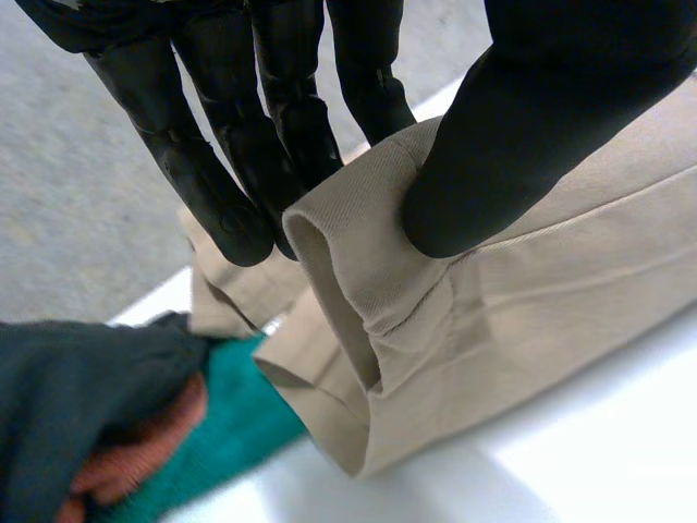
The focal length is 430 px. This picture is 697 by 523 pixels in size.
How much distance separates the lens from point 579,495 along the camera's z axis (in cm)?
15.5

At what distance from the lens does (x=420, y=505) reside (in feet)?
0.58

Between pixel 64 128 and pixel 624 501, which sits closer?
pixel 624 501

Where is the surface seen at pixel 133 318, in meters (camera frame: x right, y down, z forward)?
(-0.279, 0.069, 0.548)

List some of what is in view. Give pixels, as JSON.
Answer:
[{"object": "tan cloth", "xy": [459, 328]}]

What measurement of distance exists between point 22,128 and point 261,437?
1.588 feet

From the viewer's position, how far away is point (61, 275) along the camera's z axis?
0.54 metres

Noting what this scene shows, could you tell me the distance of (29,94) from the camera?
0.48 m

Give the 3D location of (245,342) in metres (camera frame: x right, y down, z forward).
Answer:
(-0.079, 0.059, 0.326)

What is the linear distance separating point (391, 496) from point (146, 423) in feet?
0.49

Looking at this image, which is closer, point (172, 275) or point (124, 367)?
point (124, 367)

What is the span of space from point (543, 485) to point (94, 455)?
21.2 centimetres

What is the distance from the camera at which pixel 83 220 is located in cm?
53.8

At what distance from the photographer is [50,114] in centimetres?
49.7

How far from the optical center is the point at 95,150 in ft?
1.73

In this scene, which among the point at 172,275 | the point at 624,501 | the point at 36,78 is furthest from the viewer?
the point at 172,275

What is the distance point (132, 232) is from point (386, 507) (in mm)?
516

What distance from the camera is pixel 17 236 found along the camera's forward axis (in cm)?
50.7
